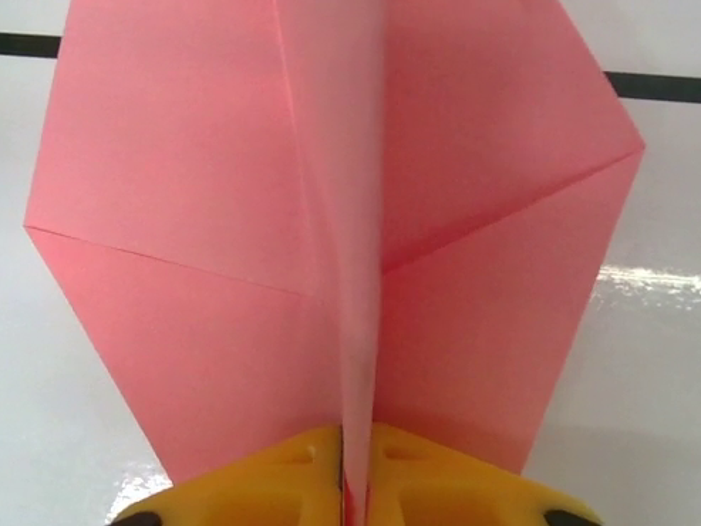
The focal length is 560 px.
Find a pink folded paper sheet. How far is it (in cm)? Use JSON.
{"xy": [353, 185], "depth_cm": 9.3}
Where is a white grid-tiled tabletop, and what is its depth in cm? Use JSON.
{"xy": [694, 14], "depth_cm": 8.7}
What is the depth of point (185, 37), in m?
0.095
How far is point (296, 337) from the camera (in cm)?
9.6
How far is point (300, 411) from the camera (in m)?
0.096
